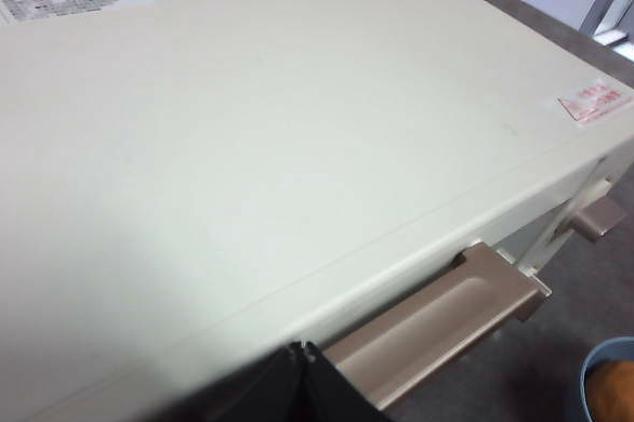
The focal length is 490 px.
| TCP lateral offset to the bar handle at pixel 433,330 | Right 1.6 in. |
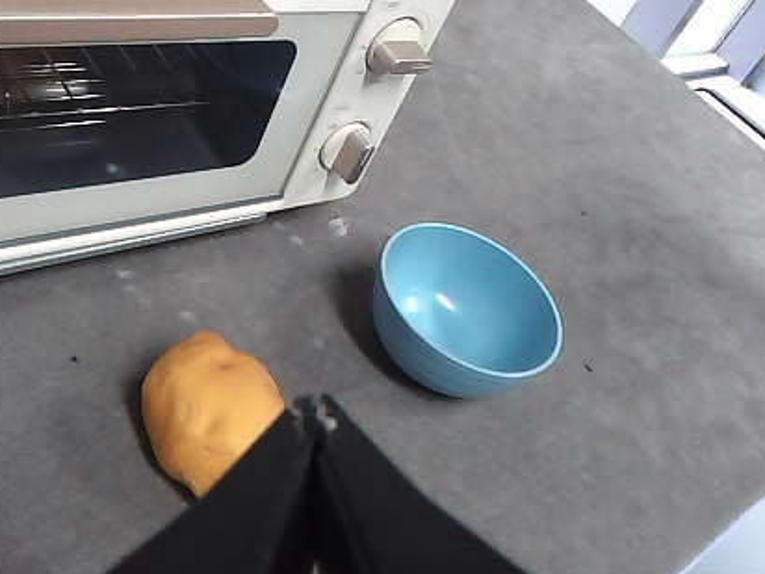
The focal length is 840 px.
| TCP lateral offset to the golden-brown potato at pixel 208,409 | Left 1.9 in. |
